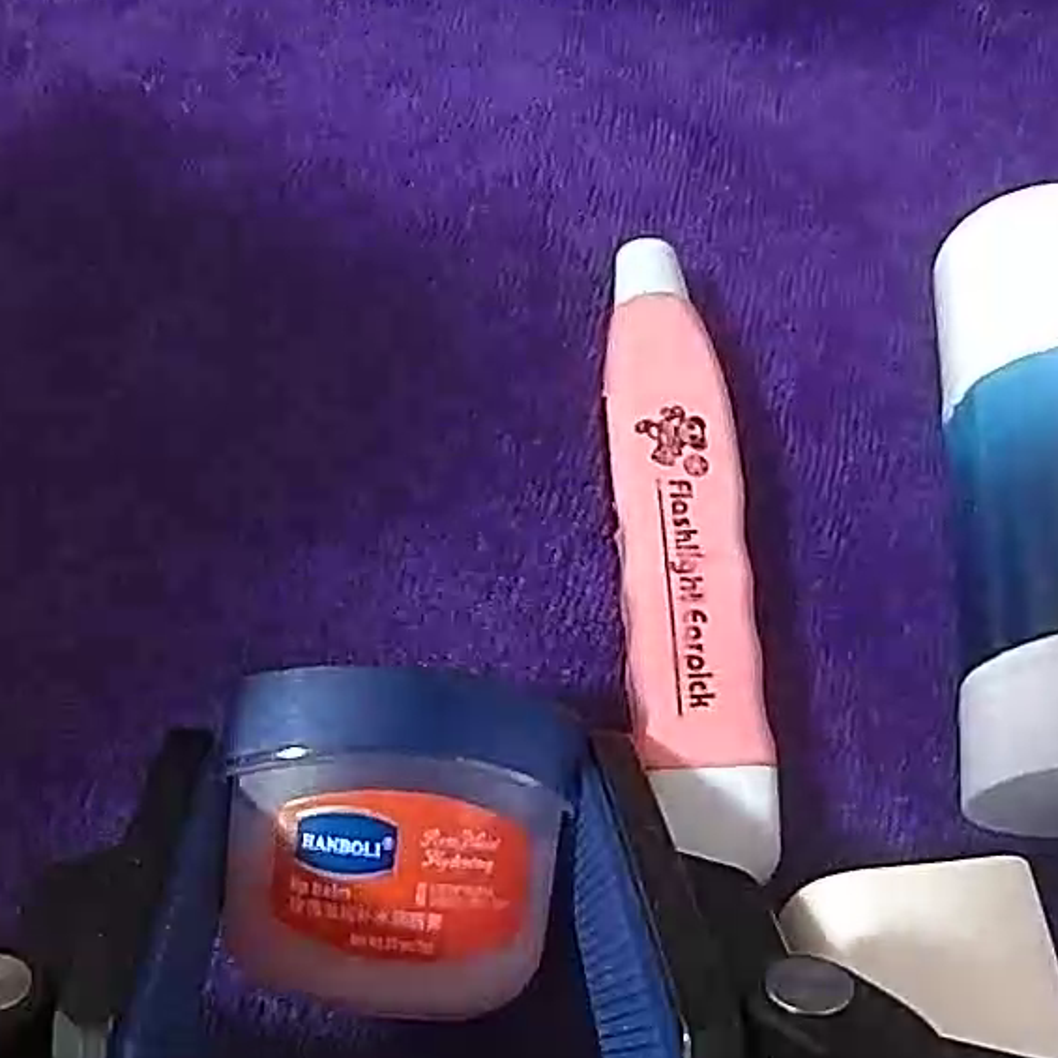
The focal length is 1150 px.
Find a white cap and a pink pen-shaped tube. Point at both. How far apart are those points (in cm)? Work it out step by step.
White cap: at (1047, 268), depth: about 12.2 cm
Pink pen-shaped tube: at (673, 444), depth: about 13.8 cm
Difference across the image: about 4.9 cm
Depth difference = 13.8 - 12.2 = 1.6 cm
Total distance = sqrt(difference across the image^2 + depth difference^2) = sqrt(4.9^2 + 1.6^2) = 5.2 cm
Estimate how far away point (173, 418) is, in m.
0.161
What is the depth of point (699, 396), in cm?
14.1
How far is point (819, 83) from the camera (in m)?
0.180
